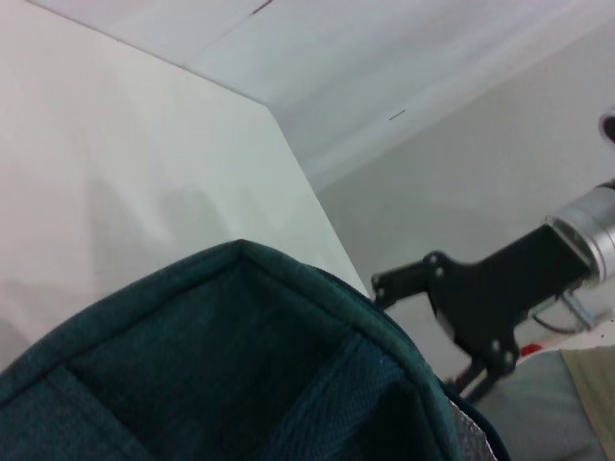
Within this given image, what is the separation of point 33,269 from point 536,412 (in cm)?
74.3

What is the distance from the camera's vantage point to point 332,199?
1.67 metres

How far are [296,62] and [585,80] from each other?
1.01 m

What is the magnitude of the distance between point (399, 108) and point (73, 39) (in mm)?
861

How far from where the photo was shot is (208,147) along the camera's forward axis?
2.064 feet

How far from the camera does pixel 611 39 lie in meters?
1.45

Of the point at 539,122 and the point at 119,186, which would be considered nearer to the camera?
the point at 119,186

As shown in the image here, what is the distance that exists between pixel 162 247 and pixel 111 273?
0.07 metres

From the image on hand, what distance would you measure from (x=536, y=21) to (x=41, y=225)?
1.05m

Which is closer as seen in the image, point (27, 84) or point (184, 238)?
point (27, 84)

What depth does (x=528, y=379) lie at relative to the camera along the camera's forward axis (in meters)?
0.90

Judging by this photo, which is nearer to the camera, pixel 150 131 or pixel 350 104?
pixel 150 131

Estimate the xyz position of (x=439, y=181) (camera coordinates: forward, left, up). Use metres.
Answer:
(1.600, -0.377, 0.140)

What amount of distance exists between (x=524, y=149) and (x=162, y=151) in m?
1.24

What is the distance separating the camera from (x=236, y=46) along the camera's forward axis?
2.211ft

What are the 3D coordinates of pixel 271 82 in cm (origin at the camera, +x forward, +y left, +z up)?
(81.1, 4.1, 20.9)

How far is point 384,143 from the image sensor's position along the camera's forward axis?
150.4 centimetres

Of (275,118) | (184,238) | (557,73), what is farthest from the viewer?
(557,73)

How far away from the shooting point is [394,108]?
1.23m

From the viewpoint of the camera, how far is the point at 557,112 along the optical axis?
1.51 meters

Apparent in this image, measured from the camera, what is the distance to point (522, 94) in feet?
4.97

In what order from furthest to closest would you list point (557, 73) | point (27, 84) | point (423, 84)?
1. point (557, 73)
2. point (423, 84)
3. point (27, 84)

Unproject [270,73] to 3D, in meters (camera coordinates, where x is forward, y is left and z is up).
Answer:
(0.782, 0.041, 0.213)
